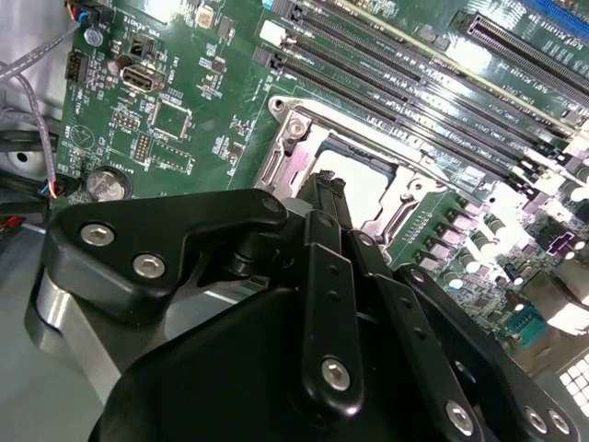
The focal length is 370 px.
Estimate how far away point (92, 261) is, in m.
0.066
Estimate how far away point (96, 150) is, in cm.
19.0
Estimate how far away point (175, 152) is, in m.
0.189
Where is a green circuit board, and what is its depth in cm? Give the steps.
Location: (197, 133)
Opposite edges: (65, 99), (571, 99)
Size in pixels = 571 - 65 = 506 px
True size ≈ 24.3 cm
Distance = focal length · true size / size in pixels = 370 · 24.3 / 506 = 17.8 cm
